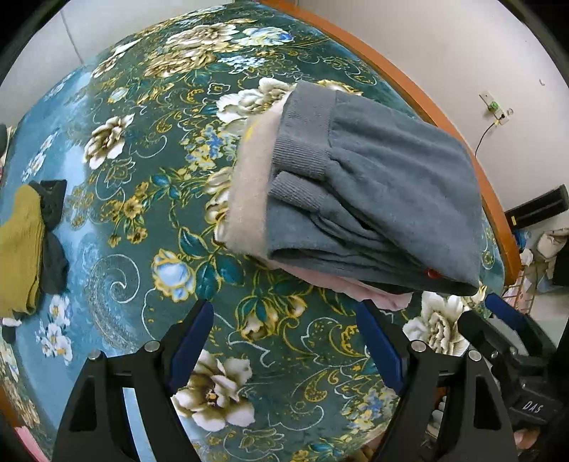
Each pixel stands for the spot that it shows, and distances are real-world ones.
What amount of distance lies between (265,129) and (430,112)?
61.0 centimetres

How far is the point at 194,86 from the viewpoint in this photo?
14.86 inches

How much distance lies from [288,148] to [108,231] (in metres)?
0.358

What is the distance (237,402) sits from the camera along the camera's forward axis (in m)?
0.263

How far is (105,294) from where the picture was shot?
0.279 meters

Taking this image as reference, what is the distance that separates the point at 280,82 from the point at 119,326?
0.581 metres

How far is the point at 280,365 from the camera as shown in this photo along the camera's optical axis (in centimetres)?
28.4

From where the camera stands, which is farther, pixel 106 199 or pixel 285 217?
pixel 106 199

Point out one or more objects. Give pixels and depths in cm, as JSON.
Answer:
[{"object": "floral bedspread", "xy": [142, 178], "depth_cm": 32.4}, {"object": "folded grey garment", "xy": [384, 199], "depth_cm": 13.6}]

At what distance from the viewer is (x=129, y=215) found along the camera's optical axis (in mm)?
308

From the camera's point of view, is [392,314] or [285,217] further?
[392,314]

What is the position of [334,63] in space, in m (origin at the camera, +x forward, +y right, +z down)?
(0.437, 0.137, -0.485)

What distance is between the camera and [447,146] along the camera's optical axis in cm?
16.7

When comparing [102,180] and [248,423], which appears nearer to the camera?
[248,423]

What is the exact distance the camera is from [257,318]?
29.7cm

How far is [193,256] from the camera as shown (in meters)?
0.307

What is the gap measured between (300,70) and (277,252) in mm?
496

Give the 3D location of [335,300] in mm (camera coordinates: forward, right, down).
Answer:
(311, 77, 87)
